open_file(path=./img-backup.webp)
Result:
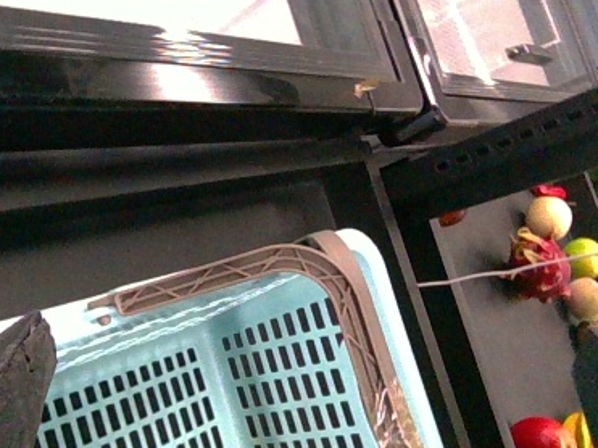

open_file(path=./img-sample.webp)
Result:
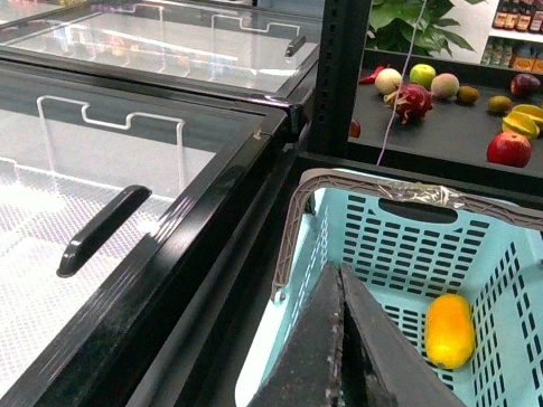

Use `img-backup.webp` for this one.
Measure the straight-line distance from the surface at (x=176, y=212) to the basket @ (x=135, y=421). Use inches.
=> 8.0 inches
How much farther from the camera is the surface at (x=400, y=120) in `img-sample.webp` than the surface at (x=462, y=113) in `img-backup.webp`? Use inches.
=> 17.5 inches
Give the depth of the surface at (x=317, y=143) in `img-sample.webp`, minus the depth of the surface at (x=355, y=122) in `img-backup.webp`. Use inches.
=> 8.3 inches
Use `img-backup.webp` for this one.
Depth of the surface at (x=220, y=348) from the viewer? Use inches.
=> 24.2 inches
